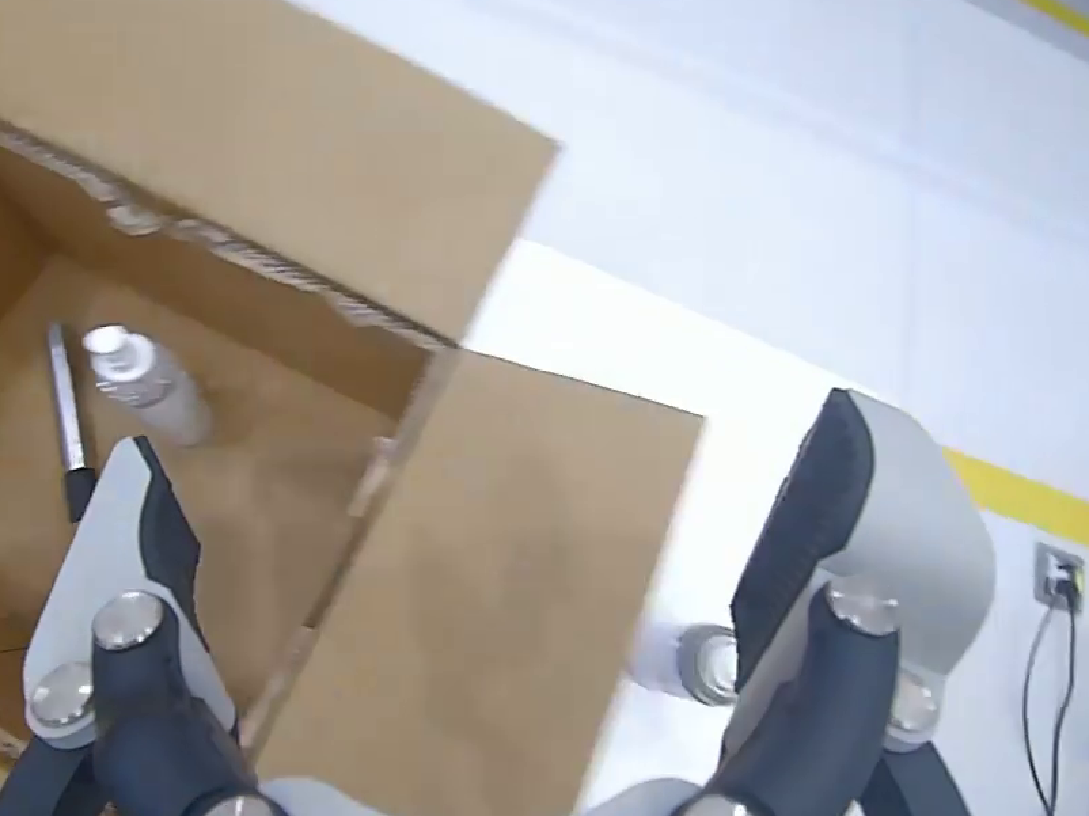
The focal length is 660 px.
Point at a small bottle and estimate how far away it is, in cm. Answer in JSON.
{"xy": [140, 372], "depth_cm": 32.3}
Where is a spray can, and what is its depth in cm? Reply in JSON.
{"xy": [689, 661], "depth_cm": 37.2}
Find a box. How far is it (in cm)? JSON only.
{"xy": [429, 532], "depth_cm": 27.5}
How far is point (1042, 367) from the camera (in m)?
1.39
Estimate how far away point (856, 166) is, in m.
1.48
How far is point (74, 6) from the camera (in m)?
0.31
